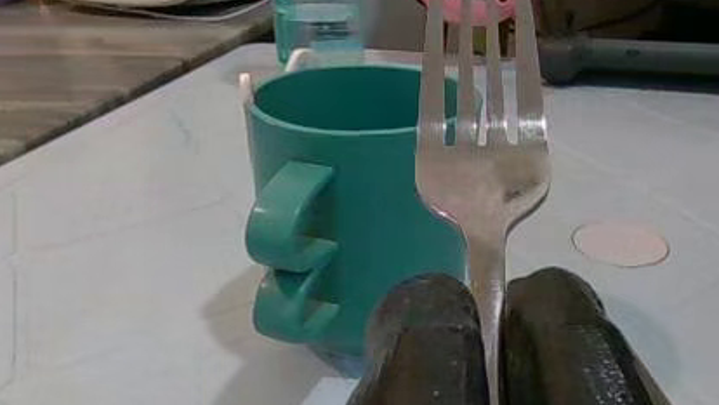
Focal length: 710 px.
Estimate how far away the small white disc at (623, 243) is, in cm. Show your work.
True size: about 4.6 cm
Edge pixels: (572, 243), (667, 243)
Apparent size = 667 - 572 = 95 px
Distance from the camera = focal length * true size / apparent size = 710 * 4.6 / 95 = 34.4 cm
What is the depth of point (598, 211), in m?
0.370
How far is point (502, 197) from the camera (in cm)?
12.2
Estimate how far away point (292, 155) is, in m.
0.205
